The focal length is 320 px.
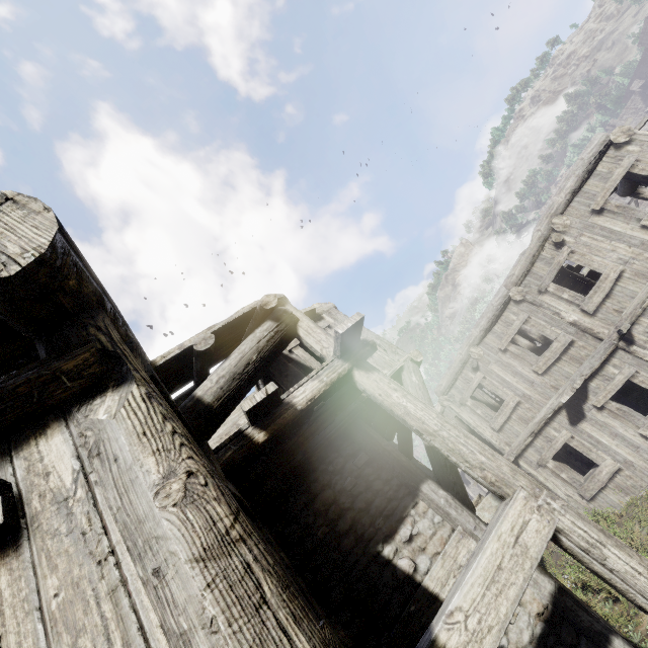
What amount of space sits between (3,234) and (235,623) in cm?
189

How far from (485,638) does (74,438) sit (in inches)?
137

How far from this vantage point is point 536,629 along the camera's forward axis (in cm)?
437

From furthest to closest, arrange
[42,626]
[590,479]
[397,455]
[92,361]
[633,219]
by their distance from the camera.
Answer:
[590,479]
[633,219]
[397,455]
[92,361]
[42,626]

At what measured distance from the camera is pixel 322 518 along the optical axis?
5348 mm

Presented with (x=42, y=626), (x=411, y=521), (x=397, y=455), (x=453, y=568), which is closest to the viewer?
(x=42, y=626)

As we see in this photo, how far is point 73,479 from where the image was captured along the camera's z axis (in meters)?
1.40

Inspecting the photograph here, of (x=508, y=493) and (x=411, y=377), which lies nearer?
(x=508, y=493)

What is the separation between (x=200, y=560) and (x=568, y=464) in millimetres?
13812

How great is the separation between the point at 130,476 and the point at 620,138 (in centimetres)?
1172

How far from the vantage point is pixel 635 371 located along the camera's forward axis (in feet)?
27.0

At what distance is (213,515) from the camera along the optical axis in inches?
49.1

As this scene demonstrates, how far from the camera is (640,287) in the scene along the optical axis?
8109 millimetres

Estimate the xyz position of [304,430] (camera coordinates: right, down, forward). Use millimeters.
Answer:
(-306, 1656, 5023)

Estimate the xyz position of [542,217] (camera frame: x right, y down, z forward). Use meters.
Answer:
(6.27, -3.07, 9.30)

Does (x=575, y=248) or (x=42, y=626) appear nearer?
(x=42, y=626)

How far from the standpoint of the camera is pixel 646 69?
51.4 metres

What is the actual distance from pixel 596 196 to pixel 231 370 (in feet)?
33.0

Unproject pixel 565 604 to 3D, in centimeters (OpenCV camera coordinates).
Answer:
(335, 390, 450)

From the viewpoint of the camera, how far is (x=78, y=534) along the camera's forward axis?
1.25 m

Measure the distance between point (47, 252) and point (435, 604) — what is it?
5951mm

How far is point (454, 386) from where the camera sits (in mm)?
11477

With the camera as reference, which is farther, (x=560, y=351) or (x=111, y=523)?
(x=560, y=351)
